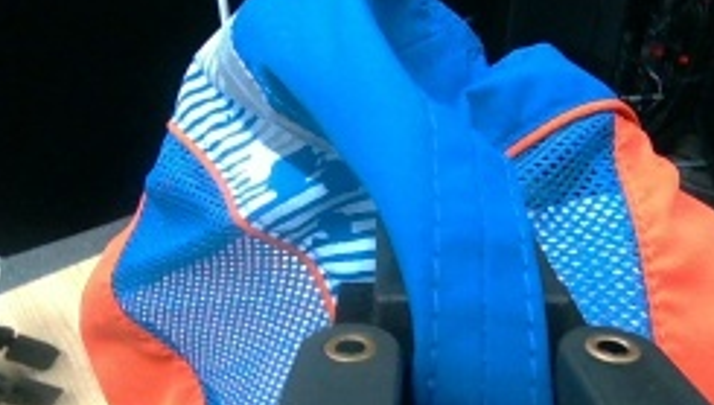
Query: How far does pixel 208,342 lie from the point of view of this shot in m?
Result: 0.14 m.
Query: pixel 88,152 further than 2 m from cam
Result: No.
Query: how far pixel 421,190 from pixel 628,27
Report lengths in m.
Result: 1.76 m.
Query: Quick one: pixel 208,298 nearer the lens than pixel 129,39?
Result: Yes.
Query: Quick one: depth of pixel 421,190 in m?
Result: 0.09 m.
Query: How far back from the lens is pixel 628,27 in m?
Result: 1.64 m.
